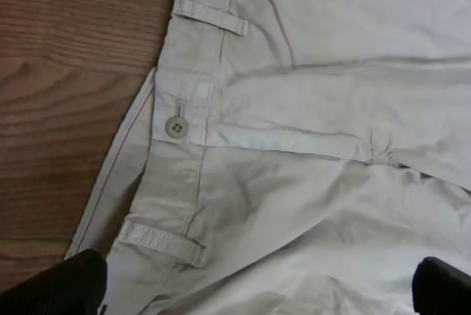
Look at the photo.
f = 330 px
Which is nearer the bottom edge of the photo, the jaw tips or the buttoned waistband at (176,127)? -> The jaw tips
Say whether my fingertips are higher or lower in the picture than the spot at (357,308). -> Higher
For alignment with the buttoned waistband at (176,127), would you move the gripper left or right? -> Left
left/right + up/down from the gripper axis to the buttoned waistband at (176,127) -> 6.7 cm left / 2.1 cm down
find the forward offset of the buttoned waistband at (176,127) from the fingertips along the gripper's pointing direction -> Roughly 16.6 cm
